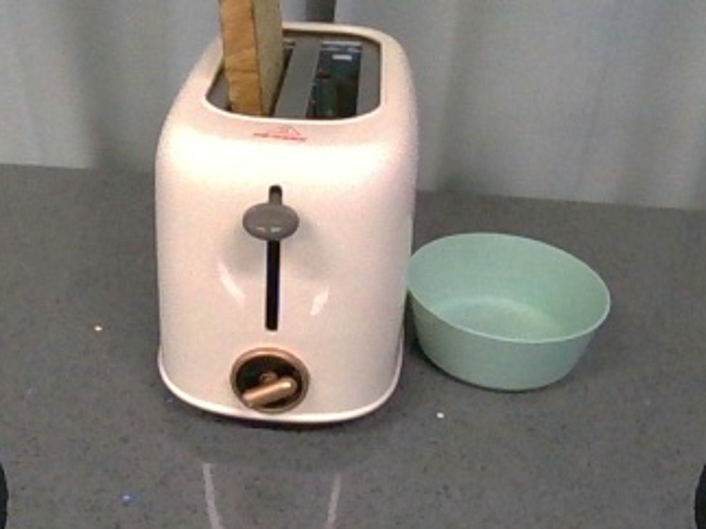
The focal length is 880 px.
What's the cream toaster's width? 12.1 centimeters
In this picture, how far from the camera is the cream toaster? 37.6 centimeters
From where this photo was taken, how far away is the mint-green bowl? 56.6 centimeters
